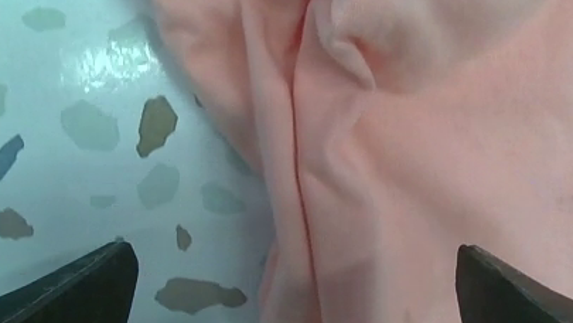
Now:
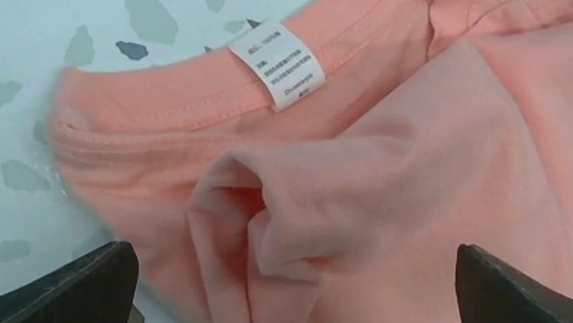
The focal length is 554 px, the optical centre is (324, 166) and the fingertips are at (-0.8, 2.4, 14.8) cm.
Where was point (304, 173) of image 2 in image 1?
out of view
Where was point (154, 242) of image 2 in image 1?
[200, 25]
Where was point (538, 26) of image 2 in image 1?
out of view
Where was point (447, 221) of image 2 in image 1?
[507, 52]
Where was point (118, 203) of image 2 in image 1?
out of view
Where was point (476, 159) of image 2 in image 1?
out of view
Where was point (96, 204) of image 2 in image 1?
out of view
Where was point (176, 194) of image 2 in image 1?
out of view
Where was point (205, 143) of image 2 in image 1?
out of view
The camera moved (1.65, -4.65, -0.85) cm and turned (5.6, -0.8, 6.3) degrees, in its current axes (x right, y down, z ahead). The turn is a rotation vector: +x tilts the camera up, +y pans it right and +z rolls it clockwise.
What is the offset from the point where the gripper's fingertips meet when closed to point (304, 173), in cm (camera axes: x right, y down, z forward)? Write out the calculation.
Same point in image 1: out of view, so can't triangulate
Depth by eye ≈ 14.7 cm
Right of the camera = (x - centre x) · depth / focal length = (304 - 324) · 14.7 / 554 = -0.5 cm
Down from the camera = (y - centre y) · depth / focal length = (173 - 166) · 14.7 / 554 = 0.2 cm
From the fingertips = (right, down, depth) - fingertips = (-0.5, 0.2, 14.7) - (-0.8, 2.4, 14.8) = (0.3, -2.2, -0.1) cm
Would the fingertips close on that exact spot? no
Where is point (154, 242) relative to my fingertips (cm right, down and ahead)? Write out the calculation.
Same point in image 1: (200, 25)
Lens distortion: small
Without the rotation = (200, 25) rotated by (-5.6, 0.8, -6.3) degrees = (199, 95)
Disparity in y = 95 - 242 = -147 px
Pixels from centre = 95 - 166 = -71 px
Depth = (focal length · move down - pixels from centre · move ahead) / disparity = (554 · (-4.65) - (-71) · (-0.85)) / (-147) = (-2576.1 - 60.35) / (-147) = -2636.45 / (-147) = 17.9 cm
Right of the camera = (x - centre x) · depth / focal length = (154 - 324) · 17.9 / 554 = -5.5 cm
Down from the camera = (y - centre y) · depth / focal length = (242 - 166) · 17.9 / 554 = 2.5 cm
From the fingertips = (right, down, depth) - fingertips = (-5.5, 2.5, 17.9) - (-0.8, 2.4, 14.8) = (-4.7, 0.1, 3.1) cm
Would the fingertips close on that exact spot? no
